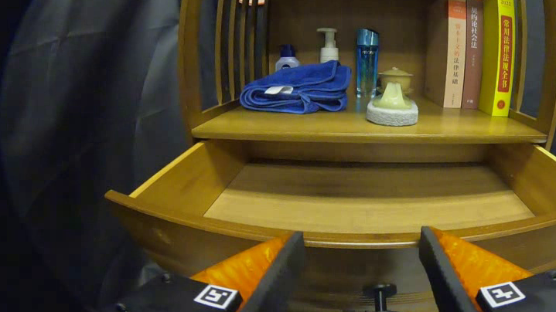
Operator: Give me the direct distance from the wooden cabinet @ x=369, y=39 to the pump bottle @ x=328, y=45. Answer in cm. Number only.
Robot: 10.5
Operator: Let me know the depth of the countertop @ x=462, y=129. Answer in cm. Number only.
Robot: 28.1
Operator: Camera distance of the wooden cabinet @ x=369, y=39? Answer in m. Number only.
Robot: 0.492
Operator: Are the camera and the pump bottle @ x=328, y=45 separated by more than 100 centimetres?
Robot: Nope.
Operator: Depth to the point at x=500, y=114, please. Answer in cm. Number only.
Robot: 32.8
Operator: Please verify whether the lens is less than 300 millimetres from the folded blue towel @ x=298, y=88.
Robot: Nope.
